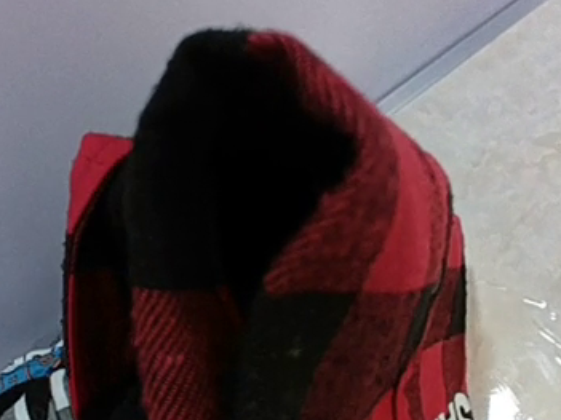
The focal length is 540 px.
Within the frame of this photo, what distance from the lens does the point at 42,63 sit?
0.317 m

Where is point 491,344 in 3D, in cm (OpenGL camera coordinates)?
(15.1, -9.1, -35.8)

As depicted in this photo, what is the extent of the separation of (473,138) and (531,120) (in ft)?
0.170

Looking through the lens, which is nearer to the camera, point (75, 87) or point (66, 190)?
point (75, 87)

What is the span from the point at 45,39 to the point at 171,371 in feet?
0.998

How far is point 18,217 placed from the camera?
39.2 centimetres

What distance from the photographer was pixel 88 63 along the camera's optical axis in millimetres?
335

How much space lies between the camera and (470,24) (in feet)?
1.553

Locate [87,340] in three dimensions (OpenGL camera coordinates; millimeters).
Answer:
(-40, -27, -105)

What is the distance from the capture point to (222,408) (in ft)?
0.218

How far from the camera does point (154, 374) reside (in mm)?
66

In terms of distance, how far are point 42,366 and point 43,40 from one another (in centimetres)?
26.2

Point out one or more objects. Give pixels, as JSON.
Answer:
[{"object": "red-and-black plaid shirt", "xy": [318, 348]}]

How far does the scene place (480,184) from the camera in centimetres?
41.1

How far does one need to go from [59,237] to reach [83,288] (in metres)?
0.356

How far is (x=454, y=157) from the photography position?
430 millimetres

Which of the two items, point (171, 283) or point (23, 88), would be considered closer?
point (171, 283)

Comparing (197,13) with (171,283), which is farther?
(197,13)
